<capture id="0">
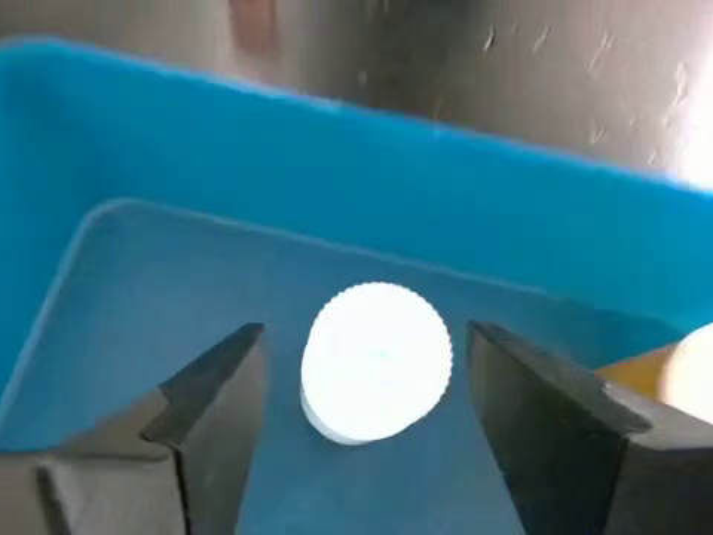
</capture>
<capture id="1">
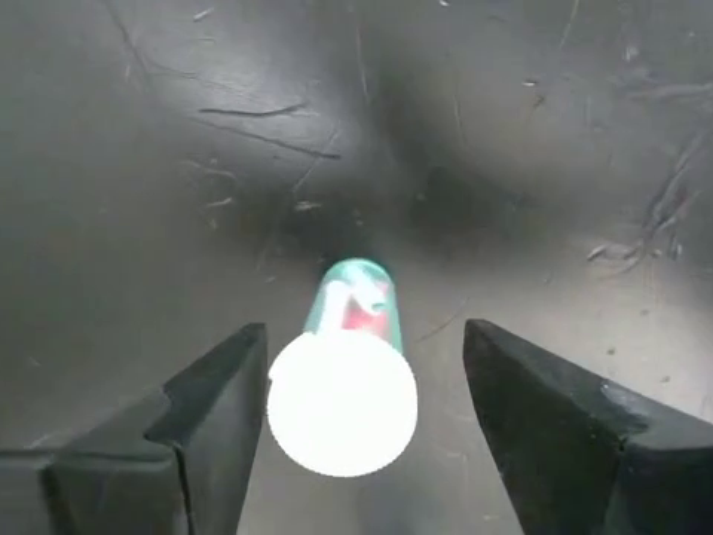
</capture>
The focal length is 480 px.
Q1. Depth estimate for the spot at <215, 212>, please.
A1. 14.7 cm

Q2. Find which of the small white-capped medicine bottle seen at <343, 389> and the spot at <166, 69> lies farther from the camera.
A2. the spot at <166, 69>

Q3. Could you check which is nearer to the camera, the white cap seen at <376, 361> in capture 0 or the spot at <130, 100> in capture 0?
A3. the white cap seen at <376, 361> in capture 0

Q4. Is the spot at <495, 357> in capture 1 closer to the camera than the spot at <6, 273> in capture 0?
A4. yes

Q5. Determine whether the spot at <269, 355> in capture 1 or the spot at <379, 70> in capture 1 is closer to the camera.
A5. the spot at <379, 70> in capture 1

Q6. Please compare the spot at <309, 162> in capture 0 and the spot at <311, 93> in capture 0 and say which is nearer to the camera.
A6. the spot at <309, 162> in capture 0

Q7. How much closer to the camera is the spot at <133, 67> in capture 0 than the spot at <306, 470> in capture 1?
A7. 5.8 cm

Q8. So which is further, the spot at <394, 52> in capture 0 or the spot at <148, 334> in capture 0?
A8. the spot at <394, 52> in capture 0

